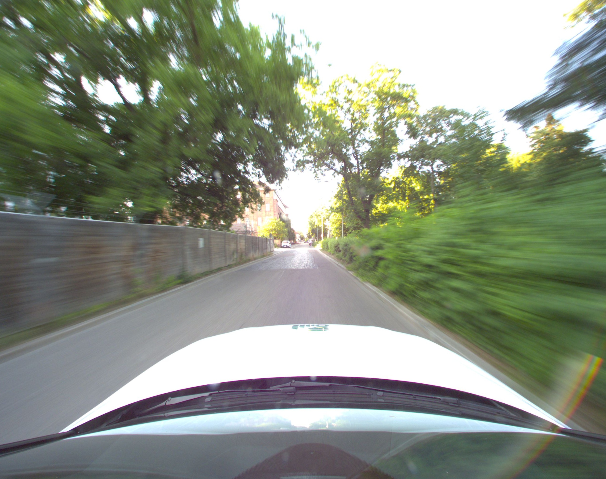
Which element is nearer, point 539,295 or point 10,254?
point 539,295

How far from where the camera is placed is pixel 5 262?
3.81 m

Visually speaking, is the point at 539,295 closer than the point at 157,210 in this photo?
Yes

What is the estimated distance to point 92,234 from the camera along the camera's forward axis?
5333 mm

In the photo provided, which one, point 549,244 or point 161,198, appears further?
point 161,198

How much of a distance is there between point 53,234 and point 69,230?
272mm

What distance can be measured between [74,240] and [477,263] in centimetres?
756

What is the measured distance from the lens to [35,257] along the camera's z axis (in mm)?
4252

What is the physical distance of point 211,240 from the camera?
460 inches

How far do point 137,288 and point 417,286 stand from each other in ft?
24.8

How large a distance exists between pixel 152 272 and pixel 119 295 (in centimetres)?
128

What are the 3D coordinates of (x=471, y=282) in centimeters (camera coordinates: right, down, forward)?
(213, 57, 294)

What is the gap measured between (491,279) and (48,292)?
7.37 metres

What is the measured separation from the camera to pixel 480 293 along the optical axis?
3.10 metres

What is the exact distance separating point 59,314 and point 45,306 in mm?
406

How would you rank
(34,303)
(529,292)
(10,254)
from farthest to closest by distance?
(34,303) > (10,254) > (529,292)

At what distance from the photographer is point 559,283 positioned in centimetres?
203

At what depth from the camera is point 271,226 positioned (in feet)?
194

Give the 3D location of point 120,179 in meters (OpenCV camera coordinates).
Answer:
(-5.12, -1.59, 6.22)

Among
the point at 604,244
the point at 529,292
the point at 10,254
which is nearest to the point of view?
the point at 604,244

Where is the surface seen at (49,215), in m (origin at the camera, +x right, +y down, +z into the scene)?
(-12.76, -1.13, 11.24)

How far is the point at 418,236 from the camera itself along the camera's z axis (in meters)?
5.04

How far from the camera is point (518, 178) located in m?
4.77
